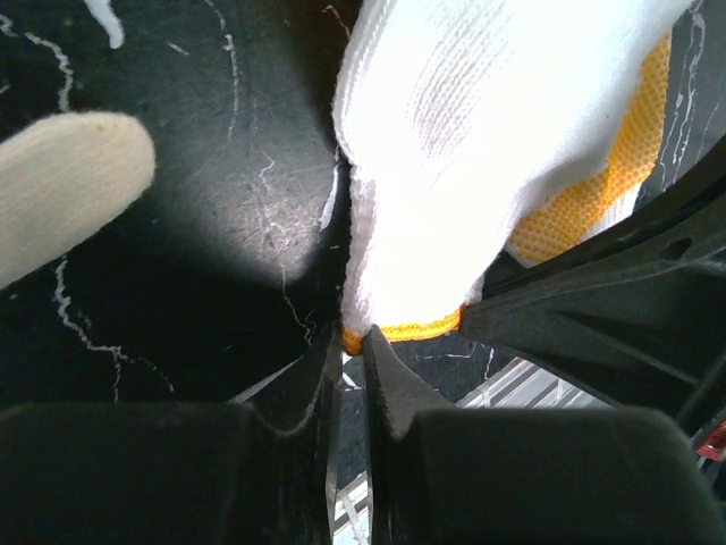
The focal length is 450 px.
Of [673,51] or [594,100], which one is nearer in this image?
[594,100]

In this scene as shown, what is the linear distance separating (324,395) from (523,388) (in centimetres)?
20.5

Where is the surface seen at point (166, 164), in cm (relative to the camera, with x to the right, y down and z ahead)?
(-4.4, -2.6, 10.3)

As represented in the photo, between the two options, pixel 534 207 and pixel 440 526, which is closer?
pixel 440 526

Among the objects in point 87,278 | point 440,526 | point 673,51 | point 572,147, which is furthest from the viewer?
point 673,51

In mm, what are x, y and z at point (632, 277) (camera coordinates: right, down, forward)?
(86, 0, 136)

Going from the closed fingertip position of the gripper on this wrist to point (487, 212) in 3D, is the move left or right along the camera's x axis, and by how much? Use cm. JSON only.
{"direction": "right", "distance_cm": 4.7}

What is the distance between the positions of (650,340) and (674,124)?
16.9 centimetres

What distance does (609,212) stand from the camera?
0.690 ft

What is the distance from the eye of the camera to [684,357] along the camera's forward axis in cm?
14.2

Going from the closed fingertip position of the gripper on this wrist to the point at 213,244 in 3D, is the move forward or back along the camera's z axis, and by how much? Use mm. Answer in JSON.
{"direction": "back", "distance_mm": 32}

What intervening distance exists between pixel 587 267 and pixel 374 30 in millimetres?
103

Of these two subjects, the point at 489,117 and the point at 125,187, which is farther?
the point at 489,117

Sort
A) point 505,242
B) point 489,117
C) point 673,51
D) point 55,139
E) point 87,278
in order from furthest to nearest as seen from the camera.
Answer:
point 673,51
point 505,242
point 489,117
point 87,278
point 55,139

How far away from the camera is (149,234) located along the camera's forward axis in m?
0.106

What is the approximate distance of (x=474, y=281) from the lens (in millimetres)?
171

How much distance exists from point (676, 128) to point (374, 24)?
235 millimetres

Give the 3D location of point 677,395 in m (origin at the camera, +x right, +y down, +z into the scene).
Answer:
(0.107, 0.040, 0.146)

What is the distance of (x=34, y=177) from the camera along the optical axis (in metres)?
0.074

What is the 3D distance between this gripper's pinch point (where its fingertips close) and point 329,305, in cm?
1.2

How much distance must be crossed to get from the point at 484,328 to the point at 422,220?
0.197ft

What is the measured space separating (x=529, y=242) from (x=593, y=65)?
0.226 feet

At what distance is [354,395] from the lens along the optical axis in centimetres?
17.2

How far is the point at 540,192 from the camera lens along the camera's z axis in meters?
0.165

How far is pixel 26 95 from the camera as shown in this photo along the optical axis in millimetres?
84

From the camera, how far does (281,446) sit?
4.6 cm

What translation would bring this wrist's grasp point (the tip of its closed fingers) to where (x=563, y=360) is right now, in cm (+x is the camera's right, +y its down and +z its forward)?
(8.0, 1.3, 1.8)
